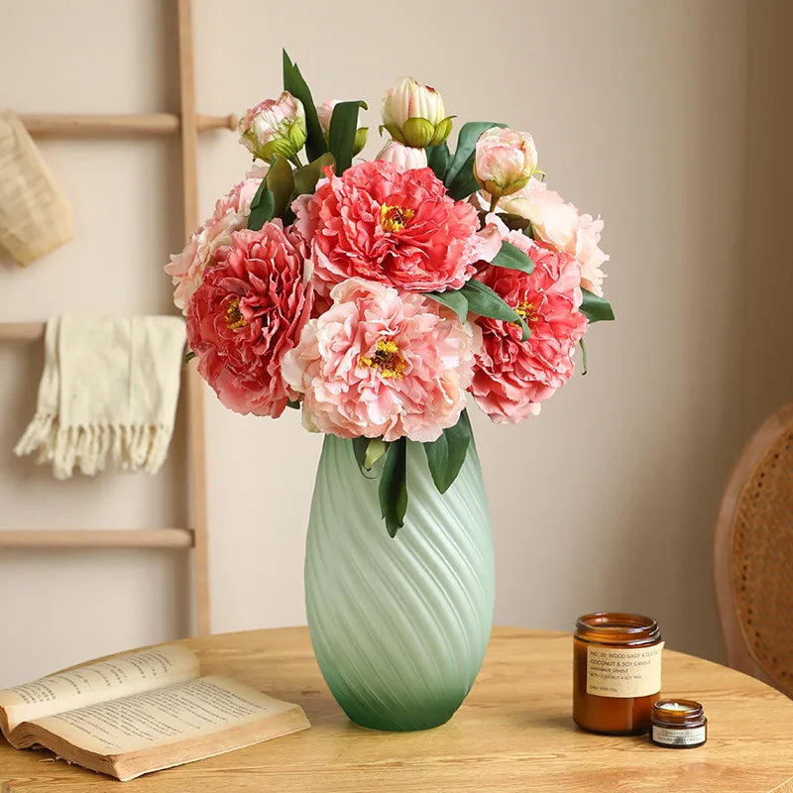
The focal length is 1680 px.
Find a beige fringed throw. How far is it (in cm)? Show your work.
Pixel: (107, 394)
Opposite edges: (54, 471), (159, 316)
Span in pixels = √((159 − 54)² + (471 − 316)²) = 187 px
Physical span ≈ 25.2 cm
Depth = focal length × physical span / span in pixels = 1680 × 25.2 / 187 = 226.4 cm
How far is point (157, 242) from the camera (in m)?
2.344
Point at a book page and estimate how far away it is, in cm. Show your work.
Pixel: (163, 716)
Opposite edges: (36, 726), (291, 704)
Span in pixels = √((291 − 36)² + (726 − 704)²) = 256 px
Physical span ≈ 22.4 cm
Depth = focal length × physical span / span in pixels = 1680 × 22.4 / 256 = 147.0 cm
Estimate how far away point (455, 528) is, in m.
1.457
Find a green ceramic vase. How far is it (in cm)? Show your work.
Pixel: (398, 590)
Opposite edges: (406, 729), (408, 443)
Span in pixels = √((408 − 406)² + (729 − 443)²) = 286 px
Physical span ≈ 24.8 cm
Depth = focal length × physical span / span in pixels = 1680 × 24.8 / 286 = 145.7 cm
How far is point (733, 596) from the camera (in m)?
2.121
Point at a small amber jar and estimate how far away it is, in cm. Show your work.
Pixel: (616, 672)
Opposite edges: (613, 735), (619, 614)
Span in pixels = √((619 − 613)² + (735 − 614)²) = 121 px
Physical span ≈ 10.5 cm
Depth = focal length × physical span / span in pixels = 1680 × 10.5 / 121 = 145.8 cm
